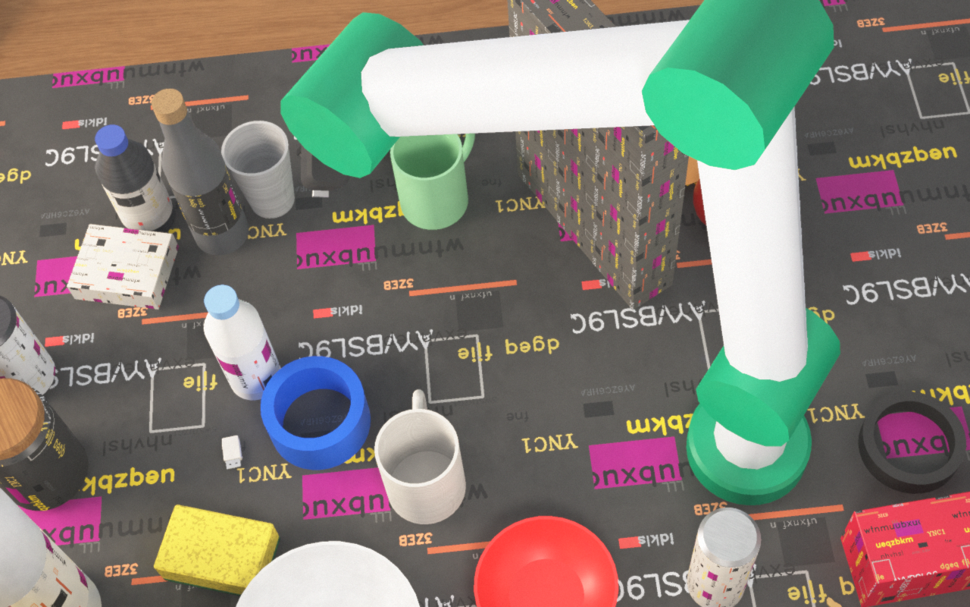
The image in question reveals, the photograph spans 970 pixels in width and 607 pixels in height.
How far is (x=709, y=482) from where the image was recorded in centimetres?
129.1

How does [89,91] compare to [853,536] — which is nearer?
[853,536]

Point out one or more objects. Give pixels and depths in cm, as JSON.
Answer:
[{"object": "sponge", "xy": [214, 550], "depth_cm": 127.1}]

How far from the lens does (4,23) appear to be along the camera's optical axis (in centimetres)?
249.9

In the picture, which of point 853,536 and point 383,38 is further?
point 853,536

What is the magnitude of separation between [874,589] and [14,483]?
0.792 m

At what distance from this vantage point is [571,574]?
1.275 metres

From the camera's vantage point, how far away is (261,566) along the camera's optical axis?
1.263 m

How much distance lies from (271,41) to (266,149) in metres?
1.028

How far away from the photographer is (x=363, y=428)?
1.339m

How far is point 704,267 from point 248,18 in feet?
4.332

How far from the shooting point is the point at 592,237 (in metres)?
1.399

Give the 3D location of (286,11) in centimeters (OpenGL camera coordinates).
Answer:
(-36.1, 52.9, -247.5)

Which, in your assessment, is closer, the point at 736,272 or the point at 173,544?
the point at 736,272

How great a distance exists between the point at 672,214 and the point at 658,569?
1.097 feet

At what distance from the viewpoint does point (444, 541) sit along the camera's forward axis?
4.272ft

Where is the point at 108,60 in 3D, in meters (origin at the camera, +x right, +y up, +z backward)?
(-0.675, 0.435, -2.442)

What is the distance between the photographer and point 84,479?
4.418 feet
